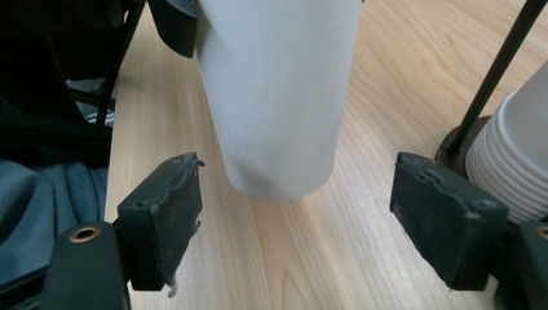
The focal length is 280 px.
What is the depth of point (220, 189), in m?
0.220
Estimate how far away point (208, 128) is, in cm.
26.0
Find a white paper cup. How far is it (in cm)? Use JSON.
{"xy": [274, 45], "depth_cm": 8.5}
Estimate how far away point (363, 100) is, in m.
0.250
